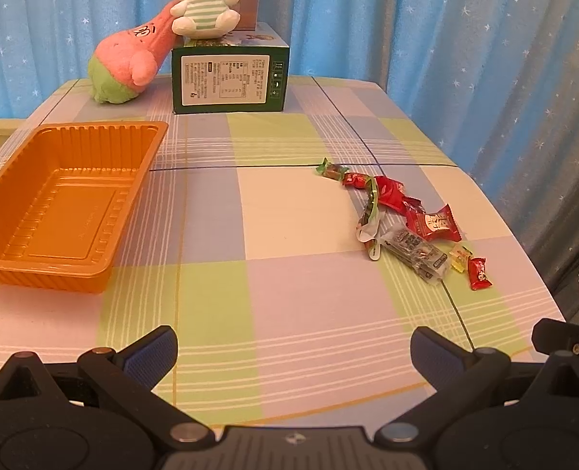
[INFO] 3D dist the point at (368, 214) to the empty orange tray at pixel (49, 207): 16.4 inches
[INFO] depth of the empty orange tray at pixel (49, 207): 15.9 inches
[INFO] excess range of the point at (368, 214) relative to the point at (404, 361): 4.4 inches
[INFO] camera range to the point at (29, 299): 12.0 inches
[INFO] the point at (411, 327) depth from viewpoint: 13.6 inches
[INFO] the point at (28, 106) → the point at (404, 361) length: 57.5 inches
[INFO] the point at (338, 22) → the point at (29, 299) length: 36.9 inches
